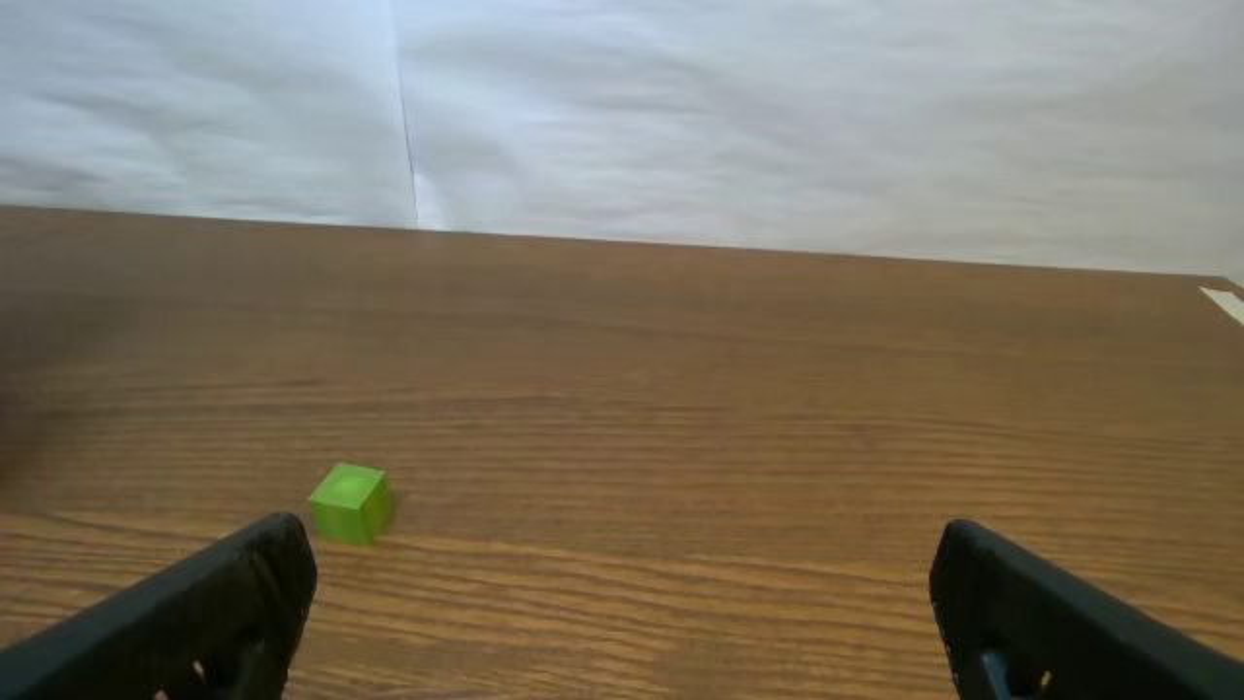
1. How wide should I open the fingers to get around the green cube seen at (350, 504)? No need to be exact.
approx. 37 mm
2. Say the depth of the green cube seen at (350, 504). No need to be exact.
approx. 296 mm
